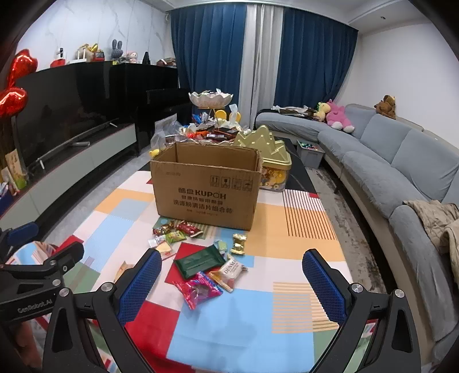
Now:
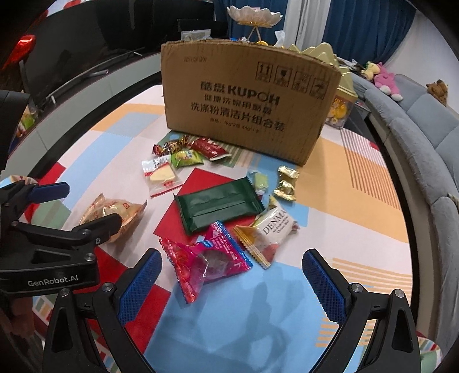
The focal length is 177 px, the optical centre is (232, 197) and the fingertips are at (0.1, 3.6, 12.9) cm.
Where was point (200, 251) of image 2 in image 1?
[193, 284]
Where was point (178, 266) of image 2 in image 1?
[183, 293]
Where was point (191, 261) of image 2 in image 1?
[189, 290]
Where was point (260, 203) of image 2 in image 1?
[223, 258]
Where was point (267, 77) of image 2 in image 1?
[217, 184]
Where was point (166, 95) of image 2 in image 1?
[156, 194]
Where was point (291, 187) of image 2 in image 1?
[240, 246]
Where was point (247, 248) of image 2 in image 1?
[218, 282]
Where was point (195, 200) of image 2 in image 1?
[185, 261]
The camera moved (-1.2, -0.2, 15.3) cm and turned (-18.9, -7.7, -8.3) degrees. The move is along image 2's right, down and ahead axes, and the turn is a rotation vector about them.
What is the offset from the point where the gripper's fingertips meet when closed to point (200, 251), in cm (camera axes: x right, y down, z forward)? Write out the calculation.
Same point in image 1: (193, 284)
Lens distortion: too large to triangulate
Depth: about 13.2 cm
Right of the camera: about -2.5 cm
Down from the camera: about 4.2 cm
From the fingertips = (right, down, depth) - fingertips = (-2.5, 4.2, 13.2) - (0.1, 3.6, 12.9) = (-2.6, 0.6, 0.3) cm
Between the fingers? maybe
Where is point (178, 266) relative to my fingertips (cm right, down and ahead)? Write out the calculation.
Same point in image 1: (183, 293)
Lens distortion: too large to triangulate
Depth: about 12.4 cm
Right of the camera: about -4.2 cm
Down from the camera: about 5.3 cm
From the fingertips = (right, down, depth) - fingertips = (-4.2, 5.3, 12.4) - (0.1, 3.6, 12.9) = (-4.3, 1.7, -0.5) cm
Between the fingers? maybe
